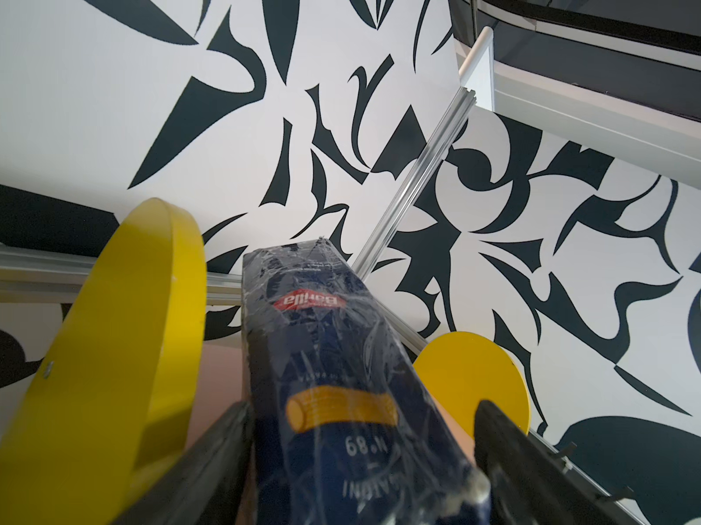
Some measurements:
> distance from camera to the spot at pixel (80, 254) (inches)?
11.0 in
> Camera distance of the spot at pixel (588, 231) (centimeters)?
52.1 cm
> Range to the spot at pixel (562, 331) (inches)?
20.6 in
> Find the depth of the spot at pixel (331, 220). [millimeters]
534 mm
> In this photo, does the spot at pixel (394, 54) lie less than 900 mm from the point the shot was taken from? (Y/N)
Y
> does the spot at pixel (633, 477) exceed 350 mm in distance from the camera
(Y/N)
Y
